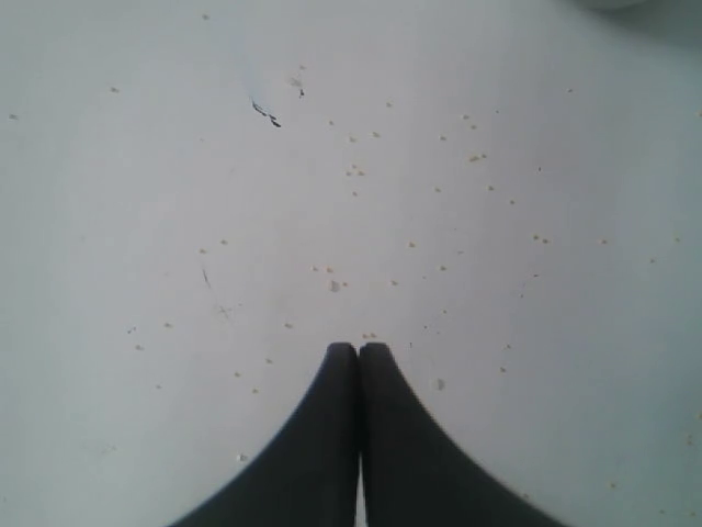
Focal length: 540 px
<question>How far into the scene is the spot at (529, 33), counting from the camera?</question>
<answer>225 millimeters</answer>
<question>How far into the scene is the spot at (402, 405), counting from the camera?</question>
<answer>88 millimeters</answer>
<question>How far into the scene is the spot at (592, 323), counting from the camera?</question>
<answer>233 millimeters</answer>
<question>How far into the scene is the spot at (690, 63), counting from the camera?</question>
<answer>232 millimeters</answer>
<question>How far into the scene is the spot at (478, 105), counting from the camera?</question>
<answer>225 millimeters</answer>
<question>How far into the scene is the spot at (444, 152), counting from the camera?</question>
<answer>224 millimeters</answer>
